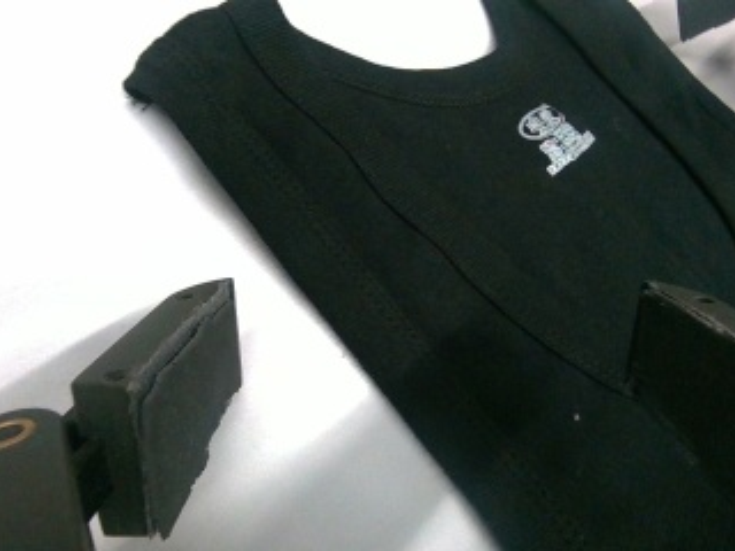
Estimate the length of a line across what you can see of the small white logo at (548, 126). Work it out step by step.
Physical span ≈ 2.4 cm
Edge pixels: (533, 108), (575, 159)
Span in pixels = √((575 - 533)² + (159 - 108)²) = 66 px
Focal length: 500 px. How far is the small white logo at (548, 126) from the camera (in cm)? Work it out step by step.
Depth = focal length × physical span / span in pixels = 500 × 2.4 / 66 = 18.2 cm
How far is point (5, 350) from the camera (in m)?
0.095
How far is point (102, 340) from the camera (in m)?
0.101
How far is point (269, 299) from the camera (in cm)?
11.6
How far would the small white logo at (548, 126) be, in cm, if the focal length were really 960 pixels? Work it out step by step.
Depth = focal length × physical span / span in pixels = 960 × 2.4 / 66 = 34.9 cm
